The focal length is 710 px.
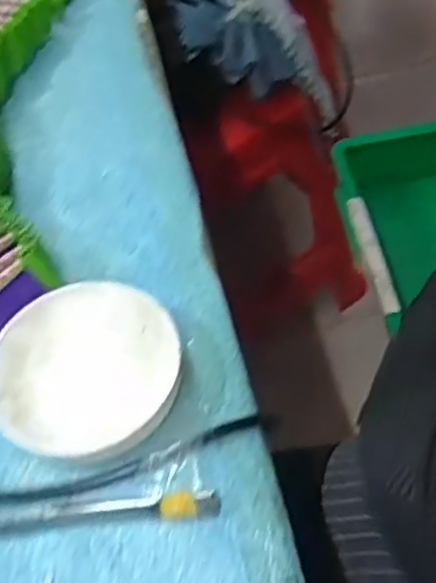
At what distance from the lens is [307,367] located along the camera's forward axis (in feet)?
3.913

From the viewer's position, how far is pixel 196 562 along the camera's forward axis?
1.189 feet

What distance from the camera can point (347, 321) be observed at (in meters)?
1.201

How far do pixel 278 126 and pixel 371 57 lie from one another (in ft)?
3.039

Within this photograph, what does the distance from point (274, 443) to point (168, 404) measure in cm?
78.6

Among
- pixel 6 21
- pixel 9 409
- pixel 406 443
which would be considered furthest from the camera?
pixel 6 21

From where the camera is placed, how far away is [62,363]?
413 millimetres

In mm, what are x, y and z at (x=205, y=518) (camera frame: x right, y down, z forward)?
(-6, 117, 371)

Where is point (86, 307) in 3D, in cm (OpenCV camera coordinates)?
(-7.7, 0.9, 42.1)

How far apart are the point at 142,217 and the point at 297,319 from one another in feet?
2.415

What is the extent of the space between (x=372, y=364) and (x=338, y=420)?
110 mm

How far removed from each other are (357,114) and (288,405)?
2.357 ft

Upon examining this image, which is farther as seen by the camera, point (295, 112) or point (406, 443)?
point (295, 112)

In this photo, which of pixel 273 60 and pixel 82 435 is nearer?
pixel 82 435

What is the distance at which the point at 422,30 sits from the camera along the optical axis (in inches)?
65.44

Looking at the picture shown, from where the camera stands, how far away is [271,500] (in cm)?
37.8

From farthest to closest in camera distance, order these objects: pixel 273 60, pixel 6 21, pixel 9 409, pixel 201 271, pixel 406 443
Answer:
pixel 273 60
pixel 6 21
pixel 201 271
pixel 9 409
pixel 406 443

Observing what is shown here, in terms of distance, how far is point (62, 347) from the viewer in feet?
1.365

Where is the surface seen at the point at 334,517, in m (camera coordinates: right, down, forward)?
(0.083, 0.160, 0.504)

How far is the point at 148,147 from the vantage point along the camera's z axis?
0.527m

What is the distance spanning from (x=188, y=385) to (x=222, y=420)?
29 millimetres

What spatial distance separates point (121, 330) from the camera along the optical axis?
41.3 centimetres
